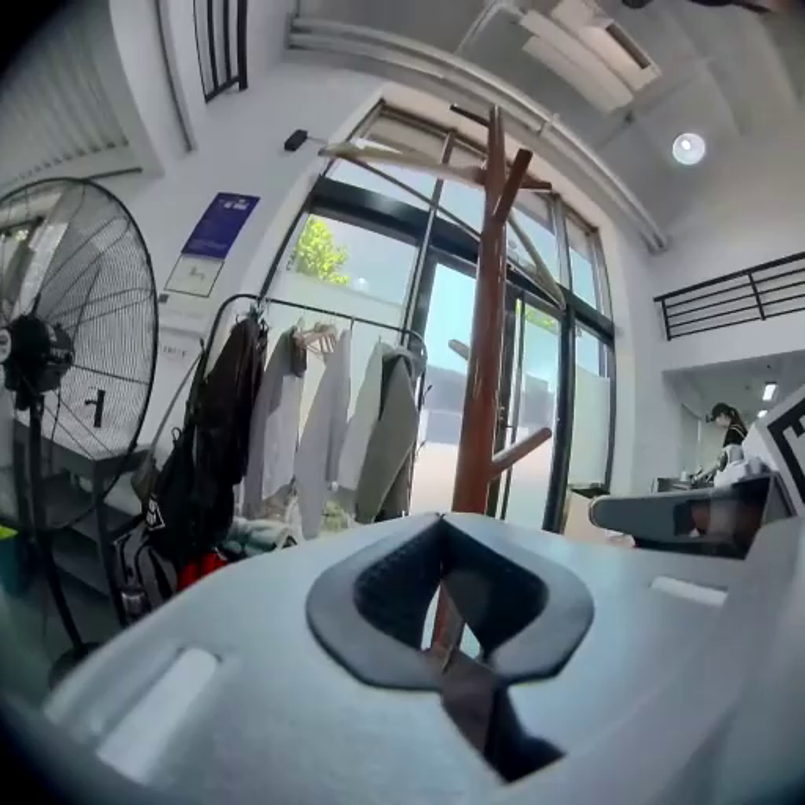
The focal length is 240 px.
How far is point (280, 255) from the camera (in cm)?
115.1
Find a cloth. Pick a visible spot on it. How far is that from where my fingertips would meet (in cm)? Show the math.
Where the fingertips would meet: at (456, 511), depth ~ 11.0 cm
Cloth: at (316, 466), depth ~ 73.4 cm
Ahead = object depth - fingertip depth = 73.4 - 11.0 = 62.4 cm
Right of the fingertips ~ -42.3 cm
Down from the fingertips ~ 16.3 cm
Distance = sqrt(ahead**2 + right**2 + down**2) = sqrt(62.4**2 + (-42.3)**2 + 16.3**2) = 77.1 cm
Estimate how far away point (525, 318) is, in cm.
197.0
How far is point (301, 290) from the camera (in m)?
1.284
